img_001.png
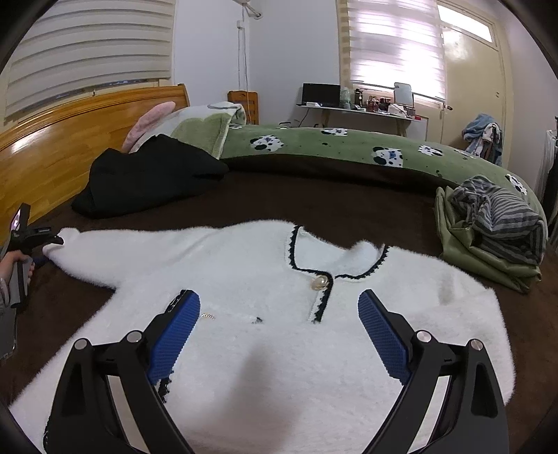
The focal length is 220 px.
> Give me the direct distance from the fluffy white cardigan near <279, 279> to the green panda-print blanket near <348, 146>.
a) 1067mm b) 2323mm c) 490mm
c) 490mm
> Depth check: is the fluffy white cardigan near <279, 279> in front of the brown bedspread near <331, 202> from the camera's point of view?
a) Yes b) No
a) Yes
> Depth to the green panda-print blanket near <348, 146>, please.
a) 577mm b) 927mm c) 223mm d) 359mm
a) 577mm
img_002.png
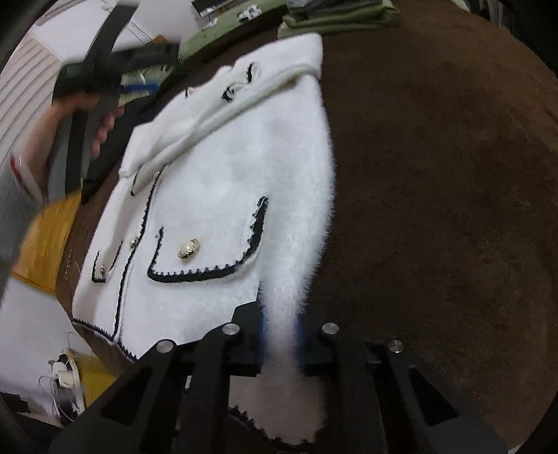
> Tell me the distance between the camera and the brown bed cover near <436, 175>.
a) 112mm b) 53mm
a) 112mm
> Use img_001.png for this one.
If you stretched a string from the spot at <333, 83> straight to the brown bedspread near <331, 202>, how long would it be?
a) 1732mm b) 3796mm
a) 1732mm
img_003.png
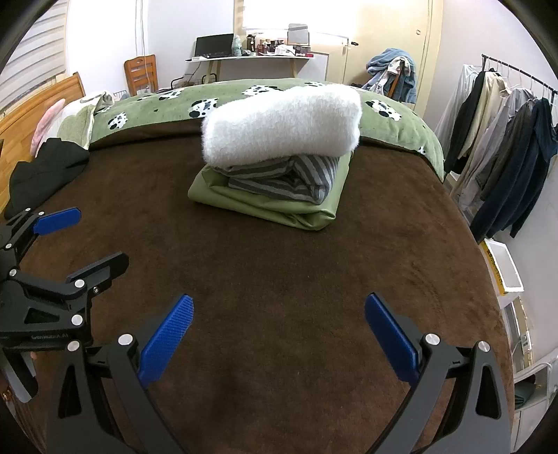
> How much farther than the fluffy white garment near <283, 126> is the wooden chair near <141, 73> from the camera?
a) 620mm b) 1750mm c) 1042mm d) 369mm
c) 1042mm
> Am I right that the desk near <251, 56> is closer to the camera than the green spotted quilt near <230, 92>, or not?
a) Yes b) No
b) No
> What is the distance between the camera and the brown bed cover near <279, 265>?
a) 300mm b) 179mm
a) 300mm
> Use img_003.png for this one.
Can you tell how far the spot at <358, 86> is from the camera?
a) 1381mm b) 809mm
a) 1381mm
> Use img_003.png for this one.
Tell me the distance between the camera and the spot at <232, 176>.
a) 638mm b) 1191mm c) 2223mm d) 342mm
d) 342mm
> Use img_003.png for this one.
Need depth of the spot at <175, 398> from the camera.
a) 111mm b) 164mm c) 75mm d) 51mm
b) 164mm
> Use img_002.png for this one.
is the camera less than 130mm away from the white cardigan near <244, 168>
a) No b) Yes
a) No
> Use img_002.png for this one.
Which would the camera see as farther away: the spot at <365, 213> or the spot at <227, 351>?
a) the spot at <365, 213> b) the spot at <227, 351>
a) the spot at <365, 213>
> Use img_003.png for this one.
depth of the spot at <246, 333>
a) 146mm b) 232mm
b) 232mm
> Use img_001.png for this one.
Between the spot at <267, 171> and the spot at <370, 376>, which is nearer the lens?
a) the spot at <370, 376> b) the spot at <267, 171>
a) the spot at <370, 376>
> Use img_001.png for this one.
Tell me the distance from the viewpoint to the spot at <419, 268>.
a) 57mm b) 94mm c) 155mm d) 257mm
d) 257mm
